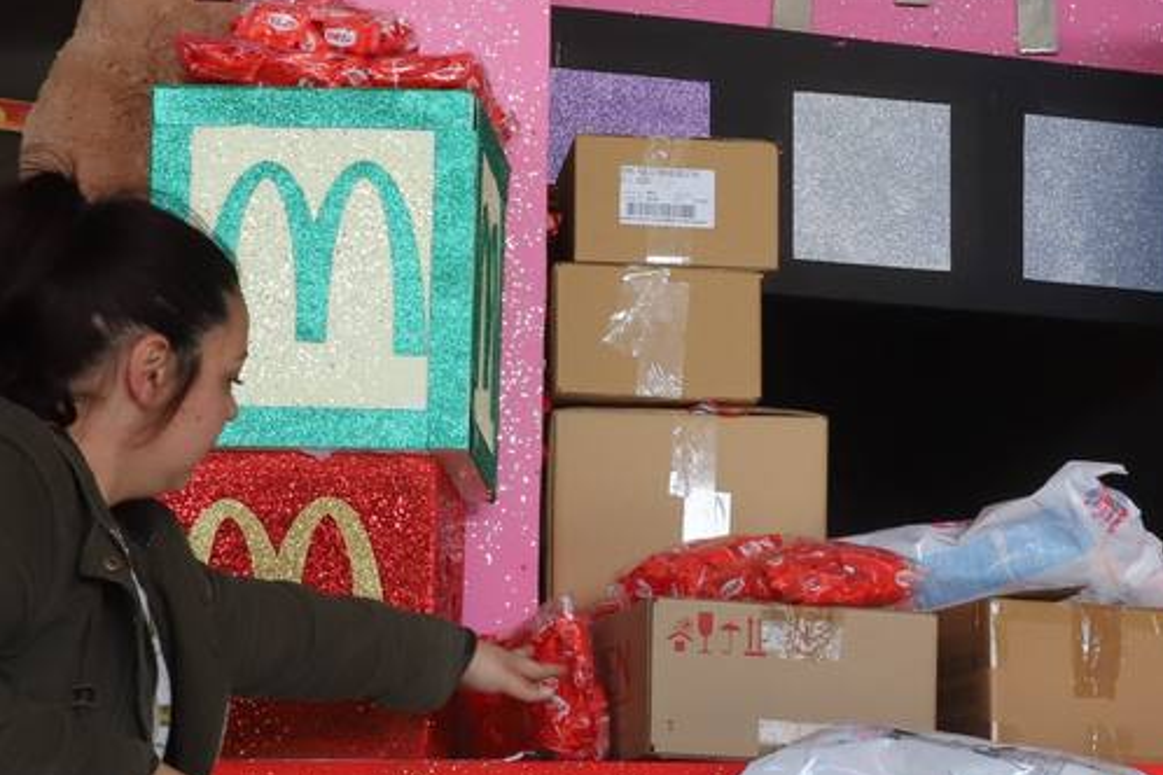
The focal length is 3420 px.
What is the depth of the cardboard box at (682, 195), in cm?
361.3
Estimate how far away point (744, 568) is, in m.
3.125
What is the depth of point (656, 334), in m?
3.592
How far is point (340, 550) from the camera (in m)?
3.250
